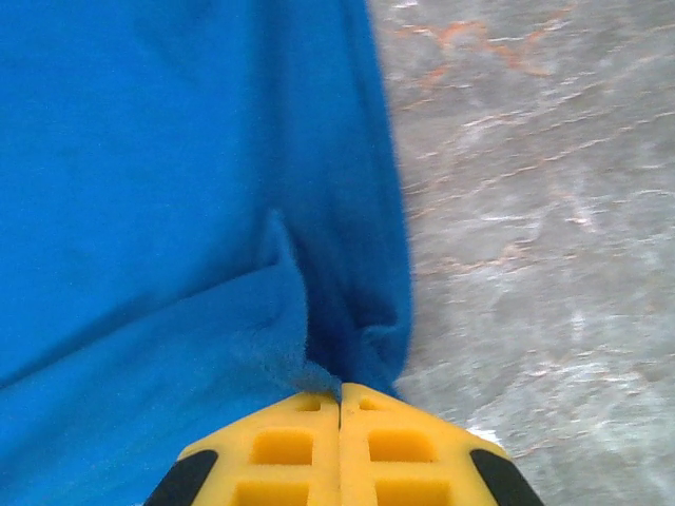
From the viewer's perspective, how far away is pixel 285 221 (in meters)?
0.16

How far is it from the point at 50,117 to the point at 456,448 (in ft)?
0.62

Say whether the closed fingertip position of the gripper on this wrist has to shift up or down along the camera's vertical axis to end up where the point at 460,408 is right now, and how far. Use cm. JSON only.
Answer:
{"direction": "down", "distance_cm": 2.8}

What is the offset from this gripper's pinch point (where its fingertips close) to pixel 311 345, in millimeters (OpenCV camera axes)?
(-12, 2, 68)

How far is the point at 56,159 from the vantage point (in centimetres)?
16.8

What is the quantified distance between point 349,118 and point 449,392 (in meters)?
0.11

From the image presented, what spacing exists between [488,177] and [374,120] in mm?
47

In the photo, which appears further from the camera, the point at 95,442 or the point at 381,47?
the point at 95,442

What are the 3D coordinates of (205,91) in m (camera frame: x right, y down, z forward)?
(-0.052, -0.061, 0.157)

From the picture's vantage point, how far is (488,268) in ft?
0.51

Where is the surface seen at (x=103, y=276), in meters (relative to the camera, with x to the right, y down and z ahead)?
(-0.099, 0.011, 0.171)

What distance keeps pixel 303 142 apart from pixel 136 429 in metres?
0.14

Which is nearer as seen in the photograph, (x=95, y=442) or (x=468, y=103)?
(x=468, y=103)

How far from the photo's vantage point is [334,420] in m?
0.07

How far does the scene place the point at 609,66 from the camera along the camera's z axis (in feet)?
0.47

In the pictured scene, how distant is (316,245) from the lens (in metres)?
0.16

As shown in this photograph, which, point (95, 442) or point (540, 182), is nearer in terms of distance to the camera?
point (540, 182)

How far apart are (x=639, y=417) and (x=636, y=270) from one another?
58mm

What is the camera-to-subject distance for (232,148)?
6.22 inches

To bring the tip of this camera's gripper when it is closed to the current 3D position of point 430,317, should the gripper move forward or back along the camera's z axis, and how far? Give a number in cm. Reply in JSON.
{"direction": "forward", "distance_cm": 6.7}

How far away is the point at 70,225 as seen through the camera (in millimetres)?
170

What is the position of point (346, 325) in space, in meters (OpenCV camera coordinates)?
(0.002, 0.030, 0.161)

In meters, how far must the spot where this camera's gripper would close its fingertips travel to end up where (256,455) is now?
0.03

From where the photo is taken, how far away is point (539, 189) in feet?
0.50

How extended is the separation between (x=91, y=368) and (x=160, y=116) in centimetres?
10.7
